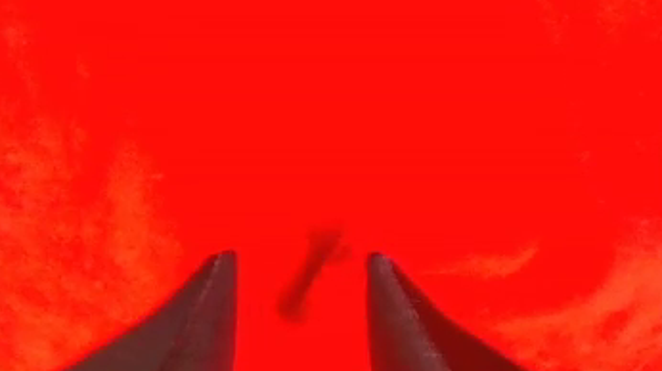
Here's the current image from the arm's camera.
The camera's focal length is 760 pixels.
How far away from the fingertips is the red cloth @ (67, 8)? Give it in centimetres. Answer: 8
